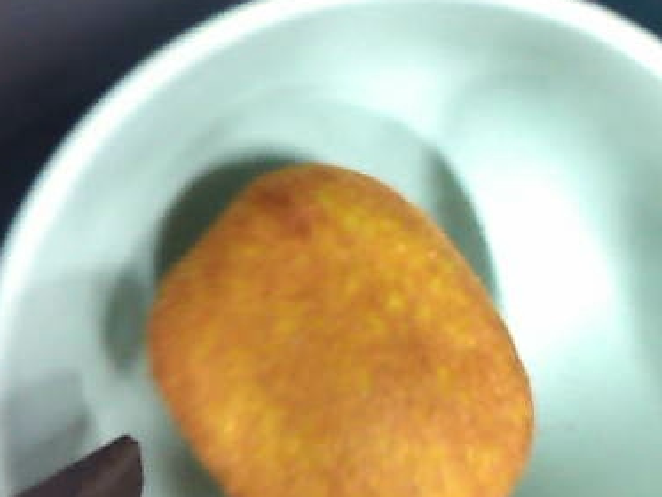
What's the distance from my viewpoint to the orange-brown fruit at (x=339, y=366)? Report lengths in centimeters.
12.7 cm

In this picture, how far from the camera is the surface at (x=627, y=386)? Report lengths in centimeters.
17.0 cm

Check which of the surface at (x=244, y=57) and the surface at (x=133, y=41) is farther from the camera.
The surface at (x=133, y=41)

